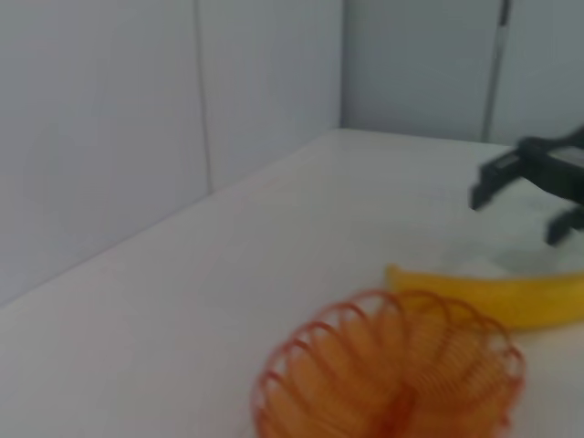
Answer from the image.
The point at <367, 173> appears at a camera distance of 0.751 m.
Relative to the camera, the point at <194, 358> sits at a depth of 0.400 m.
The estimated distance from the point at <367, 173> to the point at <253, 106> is 0.177 m.
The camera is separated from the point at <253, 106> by 0.726 m.
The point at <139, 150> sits 0.570 m from the camera.
